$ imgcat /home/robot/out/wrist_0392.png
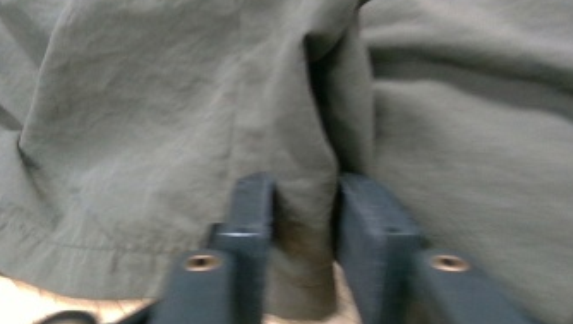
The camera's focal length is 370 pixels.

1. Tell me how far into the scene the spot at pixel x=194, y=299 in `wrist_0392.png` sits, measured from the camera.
6.1 cm
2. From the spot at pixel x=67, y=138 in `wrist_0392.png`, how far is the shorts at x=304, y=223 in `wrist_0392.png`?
13.5 cm
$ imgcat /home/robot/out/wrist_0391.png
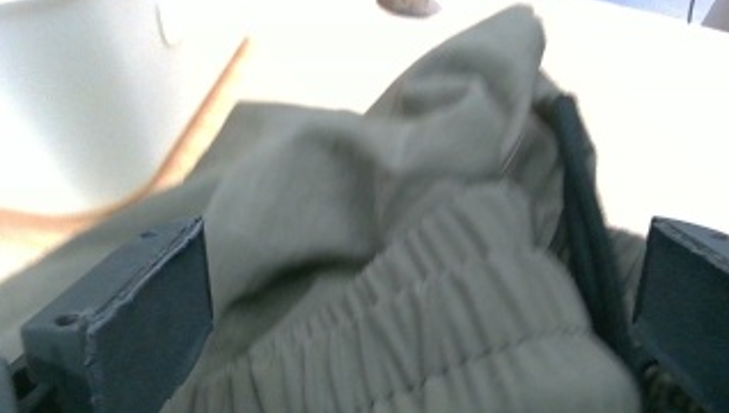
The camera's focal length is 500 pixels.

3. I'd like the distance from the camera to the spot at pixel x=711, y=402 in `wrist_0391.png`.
7.1 cm
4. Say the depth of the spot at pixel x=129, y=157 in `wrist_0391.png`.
19.6 cm
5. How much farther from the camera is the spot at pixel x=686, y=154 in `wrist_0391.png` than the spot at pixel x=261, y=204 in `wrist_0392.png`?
17.3 cm
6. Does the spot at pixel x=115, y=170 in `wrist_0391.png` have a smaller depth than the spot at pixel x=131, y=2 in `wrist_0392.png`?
No
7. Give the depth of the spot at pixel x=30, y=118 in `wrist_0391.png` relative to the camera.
16.9 cm
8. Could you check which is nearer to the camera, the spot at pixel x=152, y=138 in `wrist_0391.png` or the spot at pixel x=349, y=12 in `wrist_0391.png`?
The spot at pixel x=152, y=138 in `wrist_0391.png`
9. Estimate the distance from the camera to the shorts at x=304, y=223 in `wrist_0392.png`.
10.7 cm
